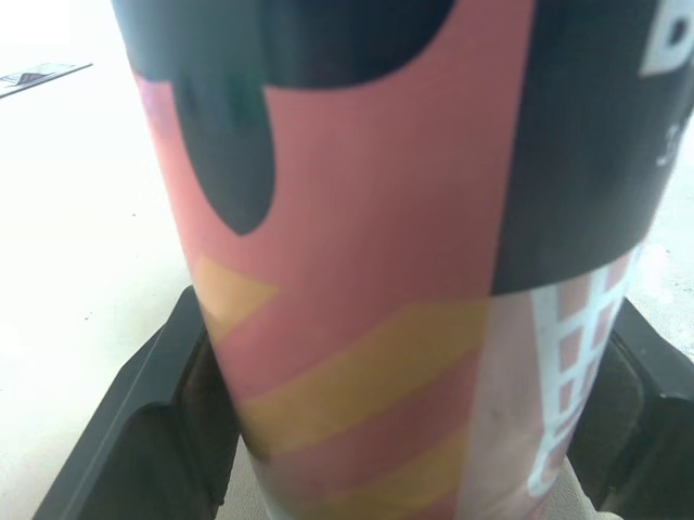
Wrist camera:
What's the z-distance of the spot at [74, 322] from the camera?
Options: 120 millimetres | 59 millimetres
120 millimetres
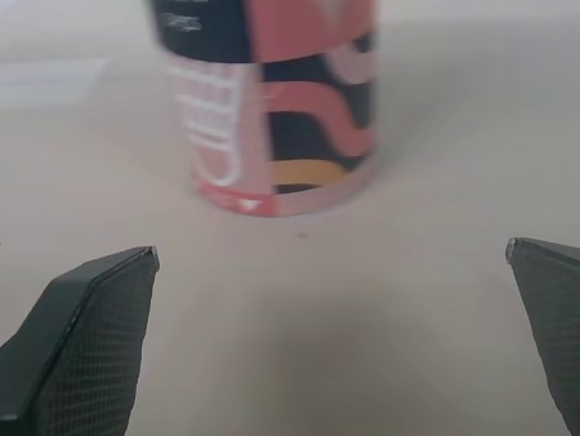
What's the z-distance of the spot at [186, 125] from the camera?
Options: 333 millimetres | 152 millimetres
152 millimetres
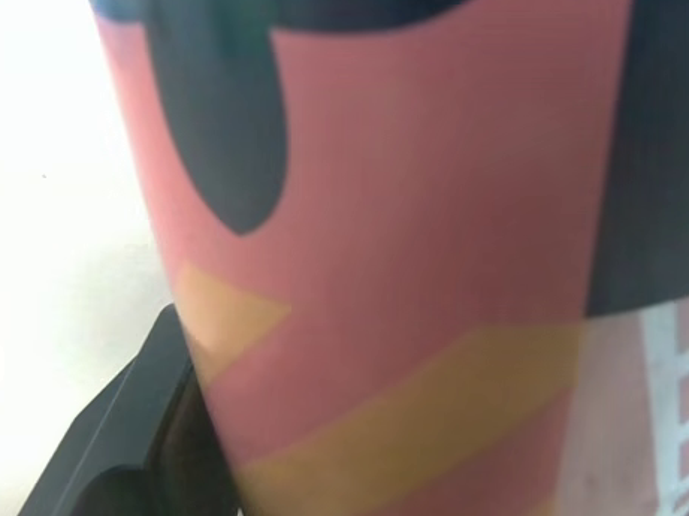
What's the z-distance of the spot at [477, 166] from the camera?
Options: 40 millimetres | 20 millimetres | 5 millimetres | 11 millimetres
40 millimetres
